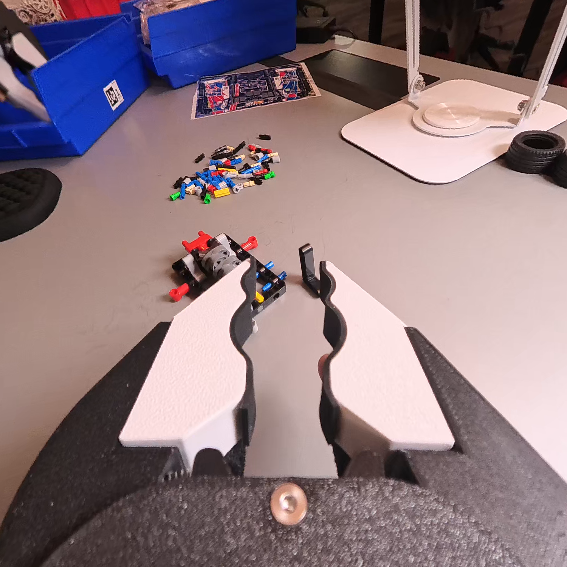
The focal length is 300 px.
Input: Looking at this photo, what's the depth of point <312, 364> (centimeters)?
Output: About 20.1cm.
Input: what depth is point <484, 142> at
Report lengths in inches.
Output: About 13.1in.
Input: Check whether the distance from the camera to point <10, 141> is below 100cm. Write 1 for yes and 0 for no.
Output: 1
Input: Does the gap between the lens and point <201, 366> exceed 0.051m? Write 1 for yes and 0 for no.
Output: 1
